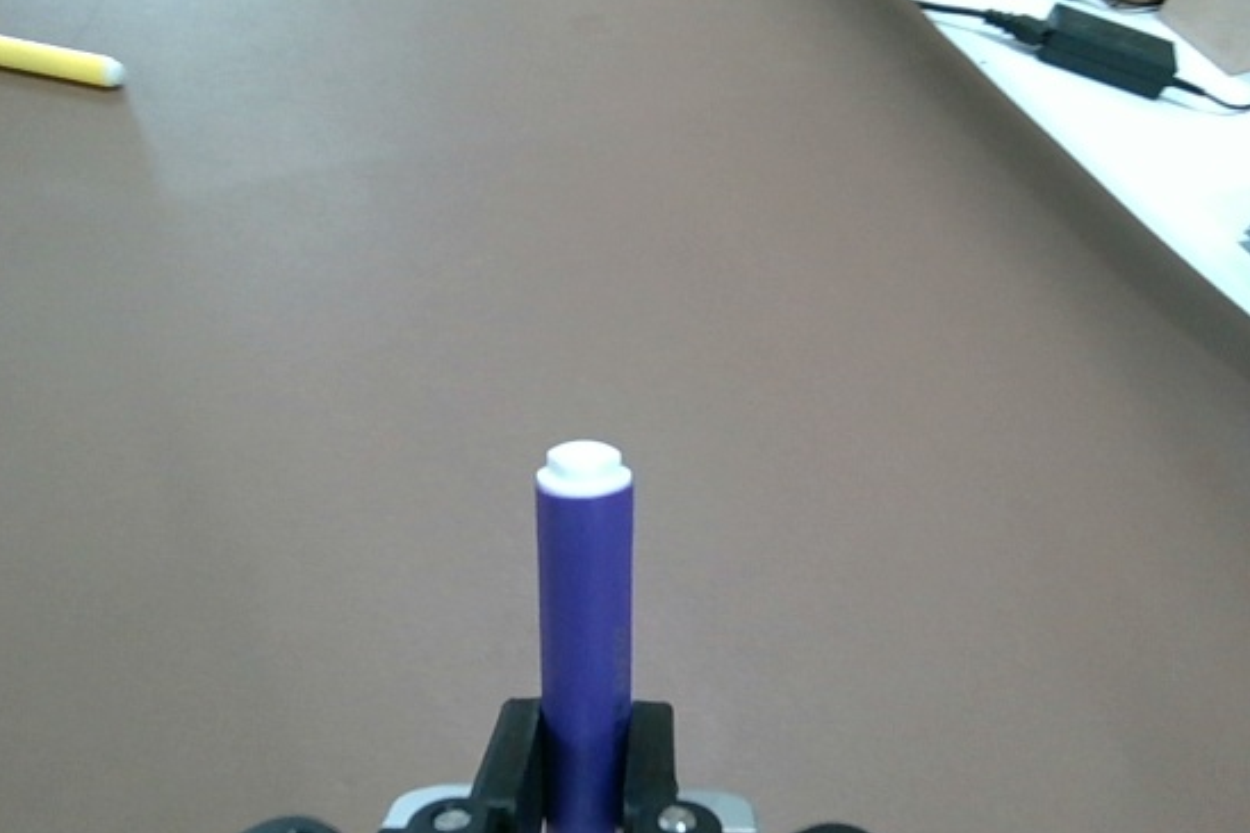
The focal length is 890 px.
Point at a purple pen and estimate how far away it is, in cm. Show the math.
Pixel: (584, 483)
Edge pixels: (543, 700), (629, 700)
Span in pixels = 629 − 543 = 86 px
Physical span ≈ 1.4 cm
Depth = focal length × physical span ÷ span in pixels = 890 × 1.4 ÷ 86 = 14.5 cm
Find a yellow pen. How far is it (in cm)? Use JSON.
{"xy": [64, 71], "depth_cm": 47.9}
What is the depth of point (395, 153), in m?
0.501
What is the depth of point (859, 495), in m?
0.423
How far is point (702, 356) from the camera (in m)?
0.455
